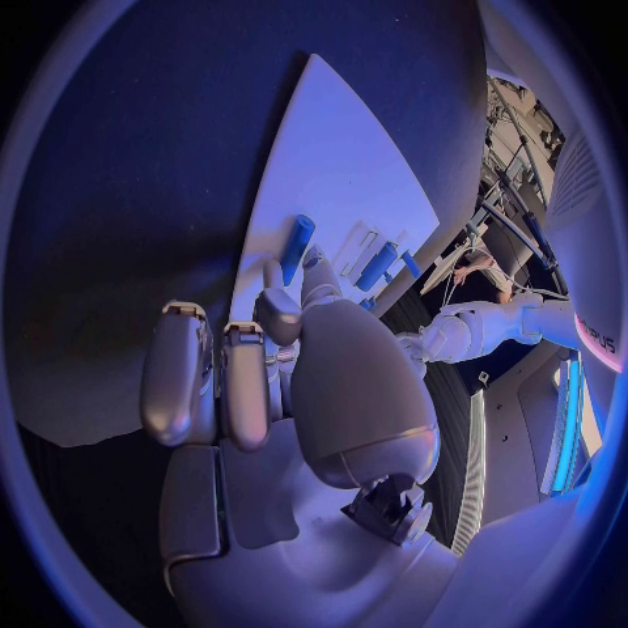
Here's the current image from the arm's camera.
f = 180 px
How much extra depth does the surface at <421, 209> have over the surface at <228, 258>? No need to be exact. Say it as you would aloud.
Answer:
Ten centimetres.
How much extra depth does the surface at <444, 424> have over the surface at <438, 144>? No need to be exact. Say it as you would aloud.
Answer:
One hundred fifty-two centimetres.
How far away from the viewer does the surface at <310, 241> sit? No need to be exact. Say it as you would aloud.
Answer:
Fifteen centimetres.
